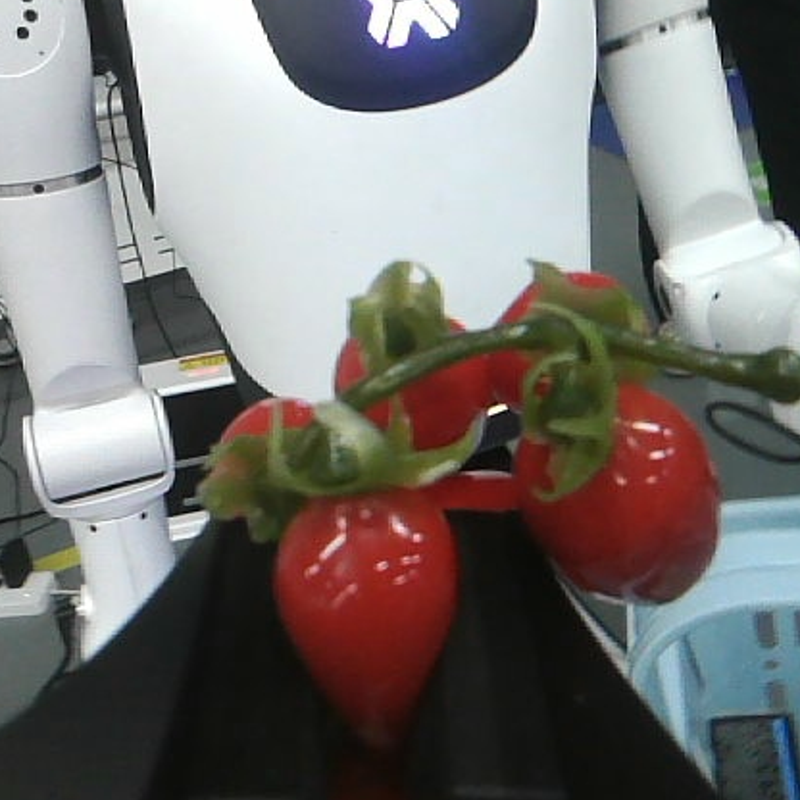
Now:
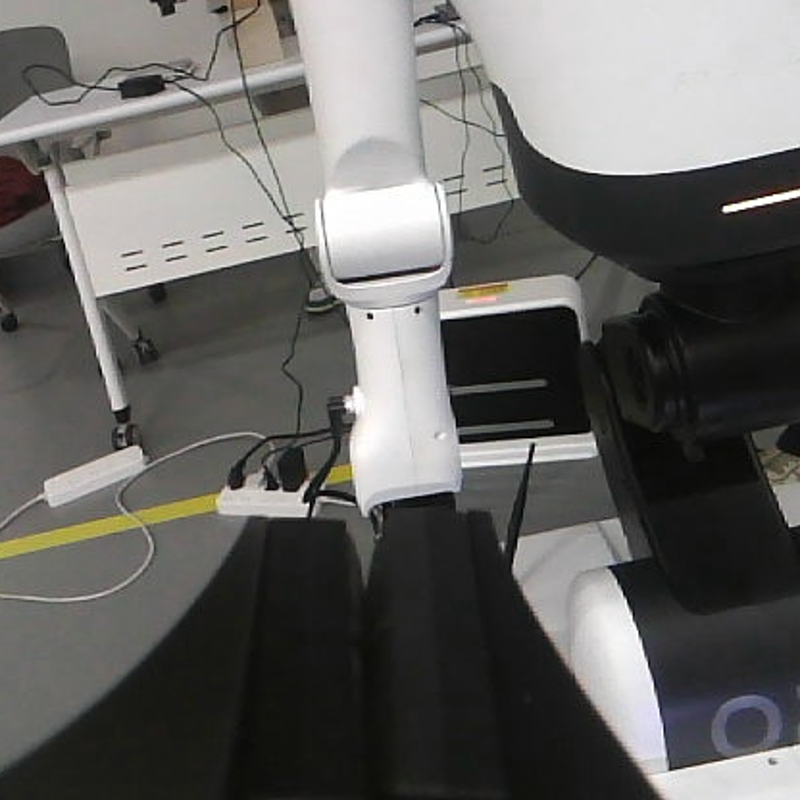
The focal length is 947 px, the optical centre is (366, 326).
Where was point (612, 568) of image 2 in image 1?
hidden
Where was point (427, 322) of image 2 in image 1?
[154, 523]
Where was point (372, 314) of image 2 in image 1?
[95, 526]
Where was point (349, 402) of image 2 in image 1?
[79, 606]
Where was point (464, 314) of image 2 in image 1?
[188, 388]
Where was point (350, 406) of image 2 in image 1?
[81, 610]
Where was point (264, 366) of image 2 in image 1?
out of view
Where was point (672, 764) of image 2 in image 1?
out of view
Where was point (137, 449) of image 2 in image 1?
out of view
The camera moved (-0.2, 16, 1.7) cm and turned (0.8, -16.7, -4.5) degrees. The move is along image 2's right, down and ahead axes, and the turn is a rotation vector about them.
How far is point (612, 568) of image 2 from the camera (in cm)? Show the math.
In image 1: hidden, so can't triangulate
Depth ≈ 91.3 cm
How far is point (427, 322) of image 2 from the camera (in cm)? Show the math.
In image 1: (154, 523)
Lens distortion: small
Corrected for the turn = (154, 523) rotated by (-0.8, 16.7, 4.5) degrees = (418, 526)
Disparity in y = 526 - 322 = 204 px
Pixels from centre = 526 - 326 = 200 px
Depth = (focal length * move down - pixels from centre * move ahead) / disparity = (947 * 16 - 200 * 1.7) / 204 = (15152 - 340) / 204 = 14812 / 204 = 72.6 cm
